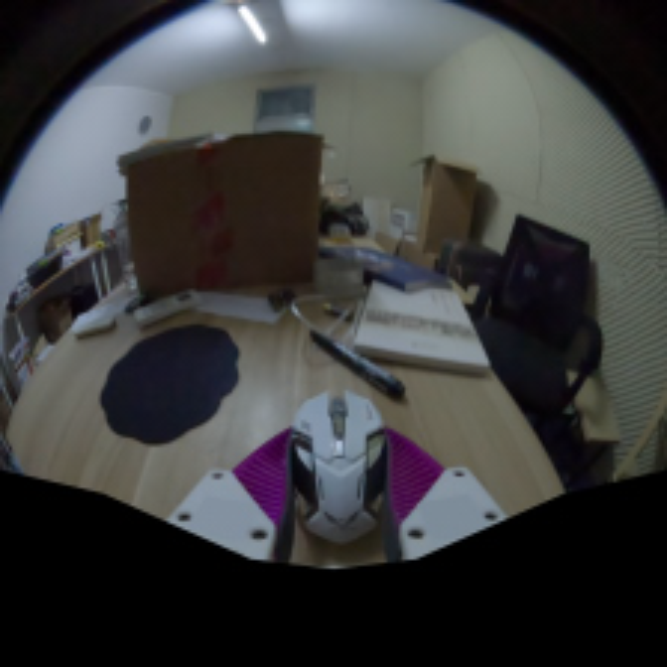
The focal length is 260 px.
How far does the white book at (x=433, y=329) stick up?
17 millimeters
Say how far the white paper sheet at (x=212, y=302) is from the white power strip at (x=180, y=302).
64 millimeters
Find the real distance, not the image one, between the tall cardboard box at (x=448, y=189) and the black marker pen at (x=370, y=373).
1960 millimeters
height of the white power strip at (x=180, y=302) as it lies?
17 millimeters
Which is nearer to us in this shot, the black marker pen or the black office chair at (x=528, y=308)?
The black marker pen
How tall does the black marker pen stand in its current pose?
15 millimeters
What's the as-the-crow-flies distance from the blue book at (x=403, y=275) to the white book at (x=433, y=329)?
194 millimeters
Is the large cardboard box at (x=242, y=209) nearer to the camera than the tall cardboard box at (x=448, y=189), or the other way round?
The large cardboard box
